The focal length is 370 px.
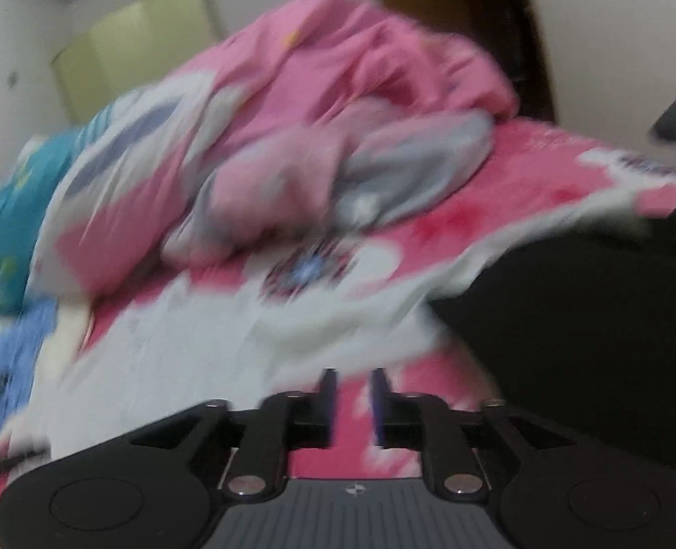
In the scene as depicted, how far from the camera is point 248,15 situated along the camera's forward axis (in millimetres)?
1834

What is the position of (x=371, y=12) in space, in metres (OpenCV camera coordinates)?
(0.081, -0.728, 0.834)

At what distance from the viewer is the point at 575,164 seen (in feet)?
1.60

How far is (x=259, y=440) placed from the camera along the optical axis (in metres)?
0.07

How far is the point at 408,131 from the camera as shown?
0.55 m

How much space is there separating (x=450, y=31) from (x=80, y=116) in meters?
2.26

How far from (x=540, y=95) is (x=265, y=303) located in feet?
6.93

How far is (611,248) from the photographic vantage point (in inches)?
7.88

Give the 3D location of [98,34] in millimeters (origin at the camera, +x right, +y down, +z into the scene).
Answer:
(-1375, -1370, 1429)

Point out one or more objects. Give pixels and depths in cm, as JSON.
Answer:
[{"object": "pink sheet", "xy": [533, 197], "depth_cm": 43.7}]

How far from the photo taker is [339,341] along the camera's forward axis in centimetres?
29.9

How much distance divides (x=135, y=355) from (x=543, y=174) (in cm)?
62.9

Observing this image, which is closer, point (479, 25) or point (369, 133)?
point (369, 133)

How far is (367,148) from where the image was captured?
0.51 meters

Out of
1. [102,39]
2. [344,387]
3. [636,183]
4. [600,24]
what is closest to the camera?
[344,387]

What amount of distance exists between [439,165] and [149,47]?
192.7 centimetres

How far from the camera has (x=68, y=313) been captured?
55.5 centimetres

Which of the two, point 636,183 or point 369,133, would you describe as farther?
point 369,133
